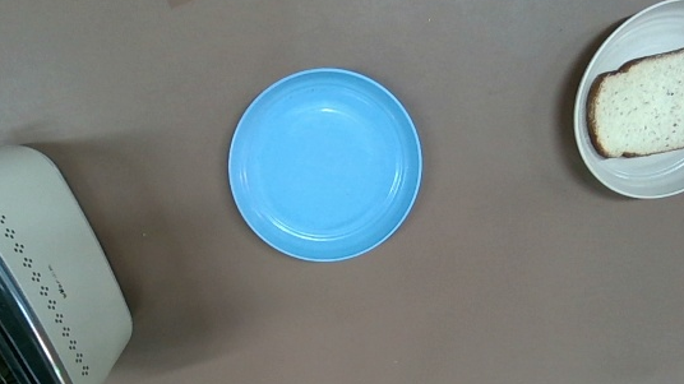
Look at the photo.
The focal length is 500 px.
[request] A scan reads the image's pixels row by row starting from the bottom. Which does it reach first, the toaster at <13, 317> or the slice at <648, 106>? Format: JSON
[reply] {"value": "the toaster"}
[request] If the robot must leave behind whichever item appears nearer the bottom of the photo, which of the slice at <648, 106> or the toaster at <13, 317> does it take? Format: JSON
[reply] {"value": "the slice"}
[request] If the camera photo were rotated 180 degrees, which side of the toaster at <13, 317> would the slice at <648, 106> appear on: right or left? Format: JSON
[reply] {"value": "left"}
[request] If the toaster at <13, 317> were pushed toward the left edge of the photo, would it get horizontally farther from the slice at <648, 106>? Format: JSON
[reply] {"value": "yes"}
